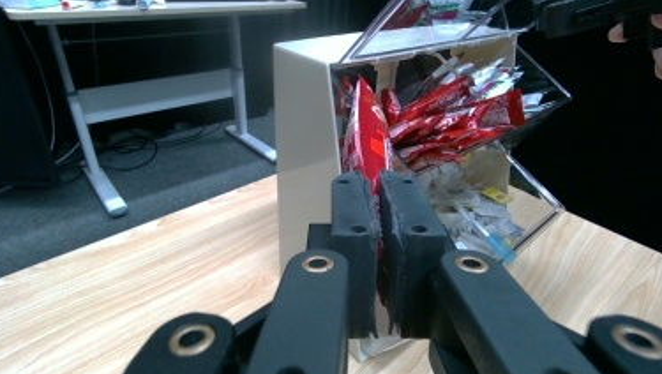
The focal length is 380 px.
Can you tell me whether point (x=562, y=11) or point (x=45, y=366) is closer to the camera?
point (x=562, y=11)
What's the straight distance from point (x=45, y=366) over to point (x=156, y=27)?
1.82 m
Which is nearer in depth, point (x=163, y=209) or point (x=343, y=18)?
point (x=163, y=209)
Depth estimate for point (x=182, y=50), please.
1.91 m
Of point (x=156, y=27) and point (x=574, y=233), which has the smaller depth?
point (x=574, y=233)
